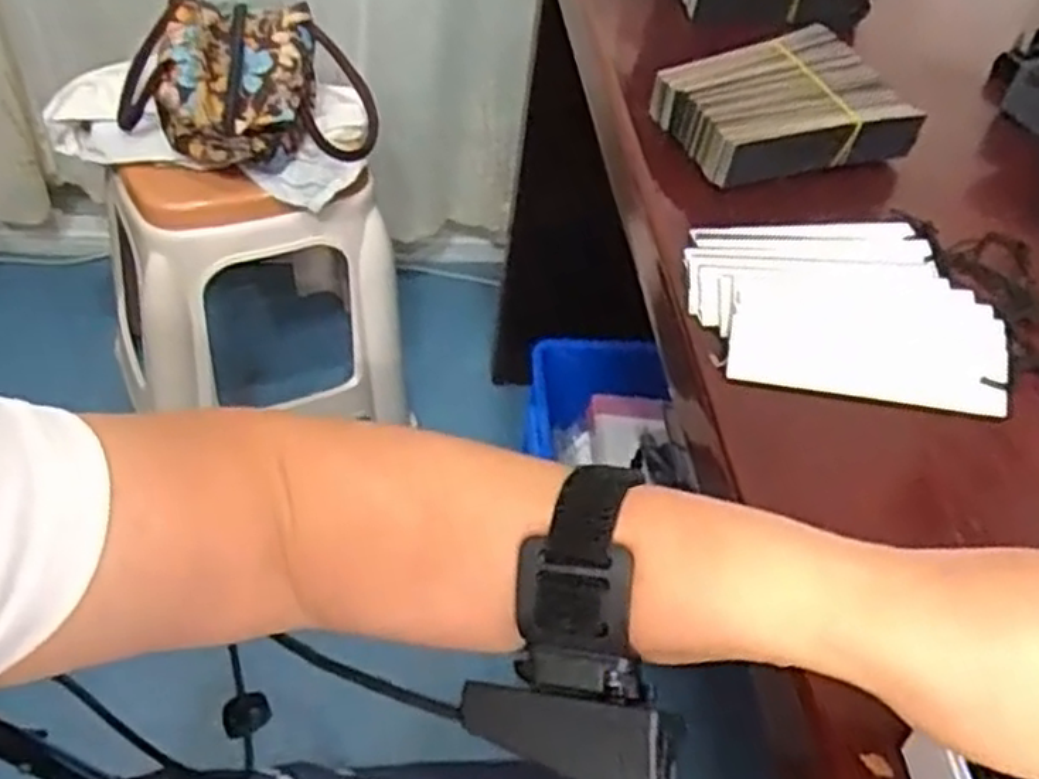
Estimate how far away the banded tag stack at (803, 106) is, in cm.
59.4
